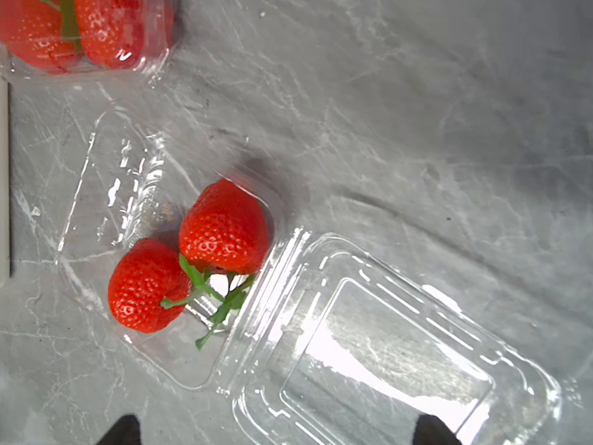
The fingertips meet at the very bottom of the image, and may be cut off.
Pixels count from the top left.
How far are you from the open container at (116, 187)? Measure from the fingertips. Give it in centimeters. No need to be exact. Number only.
17
